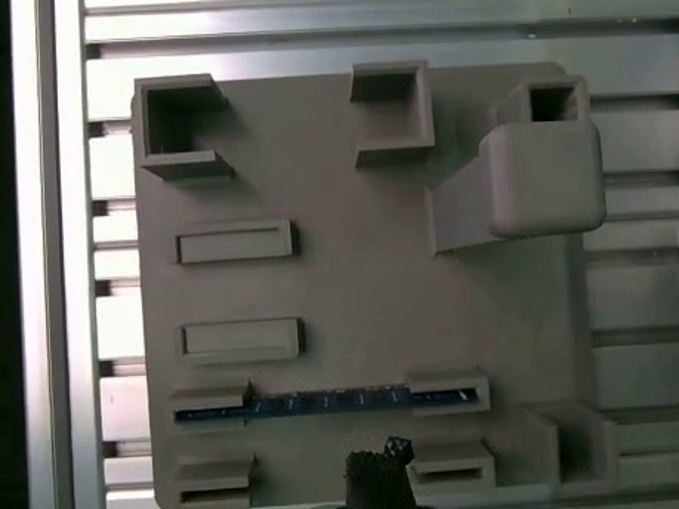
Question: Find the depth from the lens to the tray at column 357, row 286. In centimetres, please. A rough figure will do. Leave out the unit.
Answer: 29

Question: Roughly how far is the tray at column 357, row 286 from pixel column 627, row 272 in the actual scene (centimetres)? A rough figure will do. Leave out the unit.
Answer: 14

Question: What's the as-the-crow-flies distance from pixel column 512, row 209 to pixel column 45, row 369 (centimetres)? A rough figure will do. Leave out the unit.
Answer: 25

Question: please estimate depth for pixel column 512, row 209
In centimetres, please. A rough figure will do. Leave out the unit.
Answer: 15

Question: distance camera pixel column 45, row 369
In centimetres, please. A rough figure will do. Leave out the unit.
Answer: 29

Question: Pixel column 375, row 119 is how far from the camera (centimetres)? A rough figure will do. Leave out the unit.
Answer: 29

